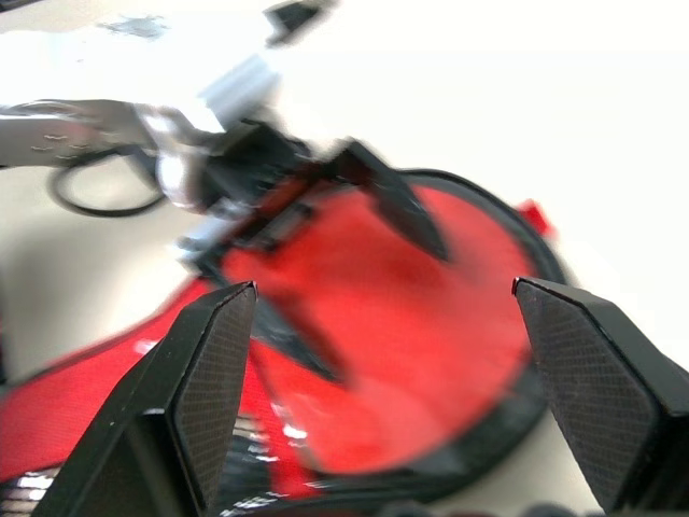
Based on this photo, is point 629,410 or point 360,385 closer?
point 629,410

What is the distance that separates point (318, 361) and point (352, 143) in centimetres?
9.5

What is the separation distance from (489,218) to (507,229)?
1.1 cm

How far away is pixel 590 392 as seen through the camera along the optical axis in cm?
7.4

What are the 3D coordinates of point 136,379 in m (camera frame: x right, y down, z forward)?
(-0.031, 0.019, 0.064)

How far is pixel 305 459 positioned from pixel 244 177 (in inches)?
4.71

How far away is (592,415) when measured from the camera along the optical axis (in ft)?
0.241

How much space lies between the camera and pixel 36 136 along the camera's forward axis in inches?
7.94

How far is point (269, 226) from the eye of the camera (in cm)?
20.0

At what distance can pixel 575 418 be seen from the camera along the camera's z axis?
0.259 feet

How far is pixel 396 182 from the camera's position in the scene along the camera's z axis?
0.604 feet

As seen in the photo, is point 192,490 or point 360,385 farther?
point 360,385

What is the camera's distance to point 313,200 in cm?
21.1

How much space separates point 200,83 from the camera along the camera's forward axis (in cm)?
14.1

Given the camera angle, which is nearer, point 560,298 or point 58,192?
point 560,298

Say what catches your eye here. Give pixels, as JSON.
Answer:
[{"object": "case", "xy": [452, 355]}]

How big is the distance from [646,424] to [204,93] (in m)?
0.143

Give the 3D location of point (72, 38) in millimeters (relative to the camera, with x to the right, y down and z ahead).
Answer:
(-124, -103, 196)
